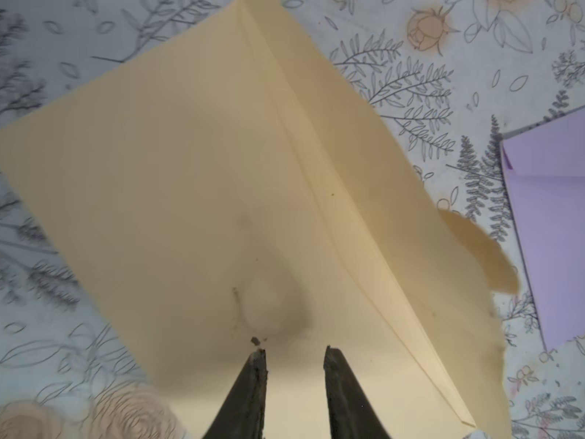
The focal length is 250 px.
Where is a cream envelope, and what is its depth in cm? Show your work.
Position in the image: (202, 170)
Opposite edges: (139, 364), (413, 169)
Apparent size = √((413 − 139)² + (364 − 169)²) = 336 px
True size ≈ 14.5 cm
Depth = focal length × true size ÷ apparent size = 250 × 14.5 ÷ 336 = 10.8 cm
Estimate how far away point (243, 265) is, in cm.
10.6
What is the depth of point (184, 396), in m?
0.106
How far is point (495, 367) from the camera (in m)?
0.128
